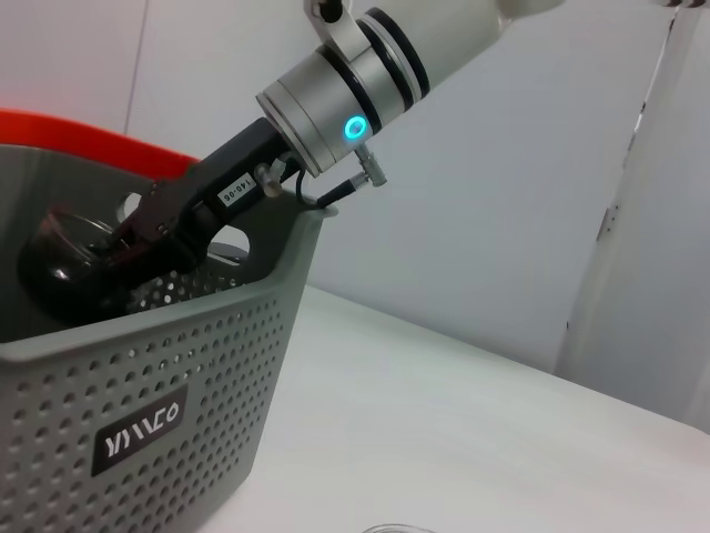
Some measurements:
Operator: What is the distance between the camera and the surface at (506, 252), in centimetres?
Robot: About 88.1 centimetres
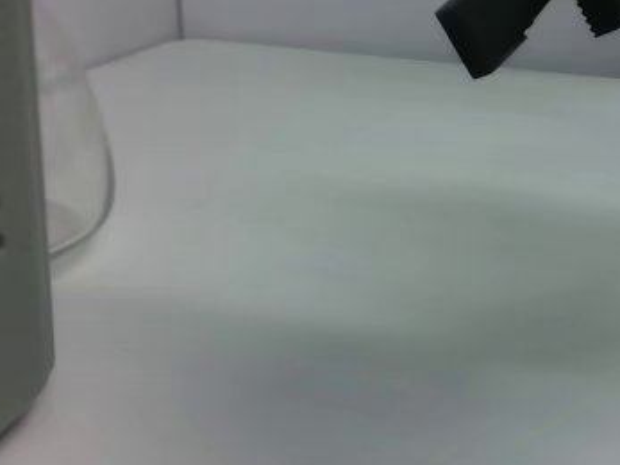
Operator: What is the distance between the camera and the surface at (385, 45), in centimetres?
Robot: About 78.3 centimetres
